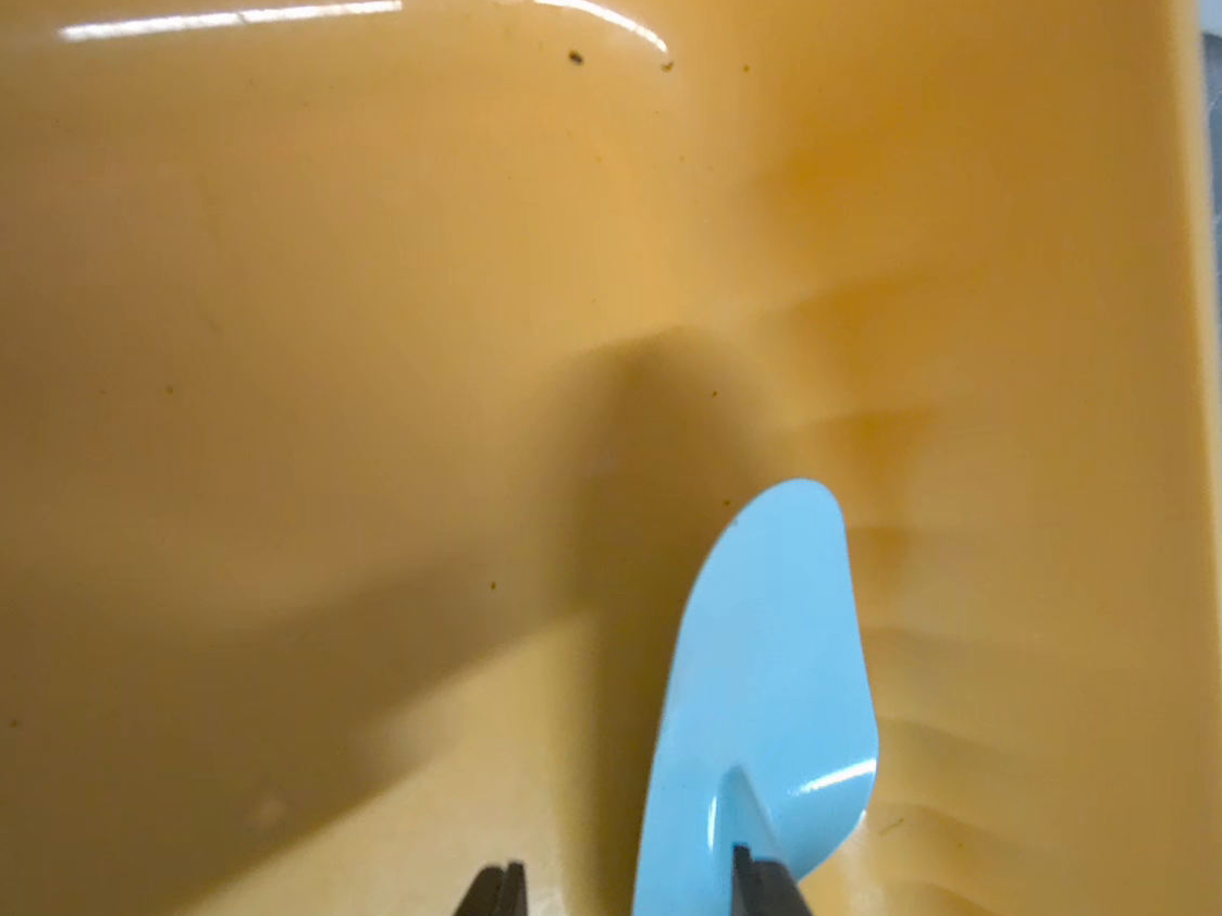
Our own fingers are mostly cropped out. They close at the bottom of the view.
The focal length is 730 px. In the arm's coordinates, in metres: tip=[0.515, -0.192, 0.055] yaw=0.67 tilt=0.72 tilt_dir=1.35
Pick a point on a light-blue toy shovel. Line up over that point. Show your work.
Light-blue toy shovel: pixel (768, 682)
Spot straight below the gripper: (517, 824)
Gap right in the image ≈ 0.046 m
Gap up in the image ≈ 0.017 m
Image right, in the arm's axes = (cos(yaw), sin(yaw)) = (cos(0.67), sin(0.67)) = (0.784, 0.621)
Image up, in the arm's axes = (-sin(yaw), cos(yaw)) = (-0.621, 0.784)
Move = gap right × image right + gap up × image up = 0.046 × (0.784, 0.621) + 0.017 × (-0.621, 0.784) = (0.026, 0.042) m
Goal = tip + move = (0.515, -0.192) + (0.026, 0.042) = (0.541, -0.150) m
Distance to move = √(0.026² + 0.042²) = 0.049 m
Lined up before moving (within 0.02 m)? 0.049 ≥ 0.02, so no
